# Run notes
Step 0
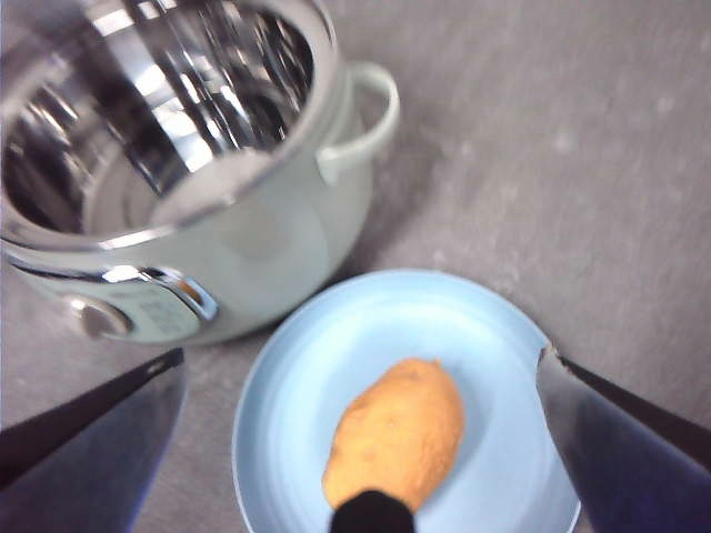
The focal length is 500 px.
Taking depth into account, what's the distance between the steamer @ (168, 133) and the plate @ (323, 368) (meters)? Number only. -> 0.223
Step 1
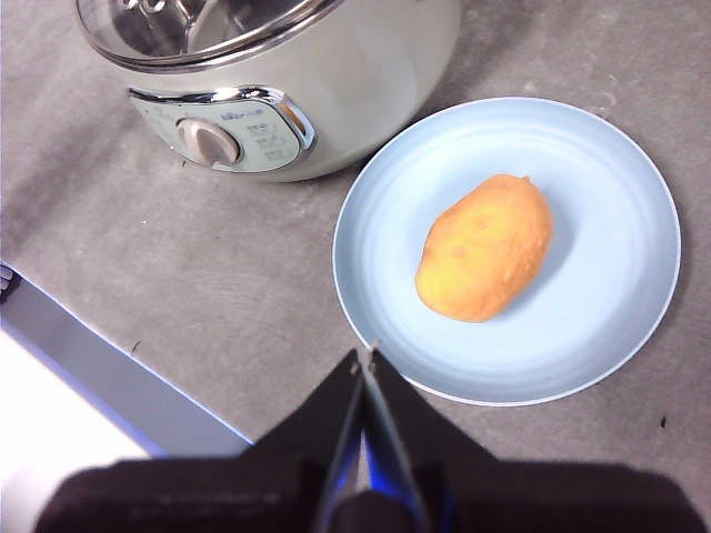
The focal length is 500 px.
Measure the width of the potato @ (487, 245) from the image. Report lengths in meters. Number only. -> 0.061
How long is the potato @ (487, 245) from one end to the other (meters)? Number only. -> 0.091
